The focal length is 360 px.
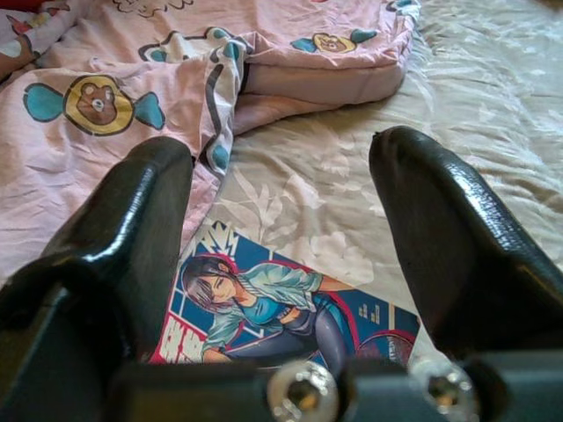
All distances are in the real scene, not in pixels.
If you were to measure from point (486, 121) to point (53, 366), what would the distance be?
0.61 meters

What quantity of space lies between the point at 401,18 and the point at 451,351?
699 millimetres

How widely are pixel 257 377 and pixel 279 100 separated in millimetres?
464

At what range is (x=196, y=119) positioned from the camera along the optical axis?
0.39 m

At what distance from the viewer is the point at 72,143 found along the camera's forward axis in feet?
1.20

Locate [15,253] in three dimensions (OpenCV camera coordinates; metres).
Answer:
(-0.208, 0.036, 0.278)

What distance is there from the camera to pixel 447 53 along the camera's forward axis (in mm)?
649

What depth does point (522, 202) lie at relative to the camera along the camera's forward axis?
42.2 cm

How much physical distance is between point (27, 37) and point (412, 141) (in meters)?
0.65

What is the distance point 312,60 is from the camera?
0.46m

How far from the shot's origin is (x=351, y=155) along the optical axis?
45.5 cm

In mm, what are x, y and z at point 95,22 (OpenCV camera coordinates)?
(-312, -319, 598)

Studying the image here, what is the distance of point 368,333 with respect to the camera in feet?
0.98

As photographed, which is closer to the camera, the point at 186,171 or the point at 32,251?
the point at 186,171

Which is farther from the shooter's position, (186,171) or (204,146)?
(204,146)

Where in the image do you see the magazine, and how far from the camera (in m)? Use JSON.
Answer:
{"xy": [281, 308], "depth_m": 0.309}

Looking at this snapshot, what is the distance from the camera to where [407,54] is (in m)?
0.56

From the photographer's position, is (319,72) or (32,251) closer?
(32,251)
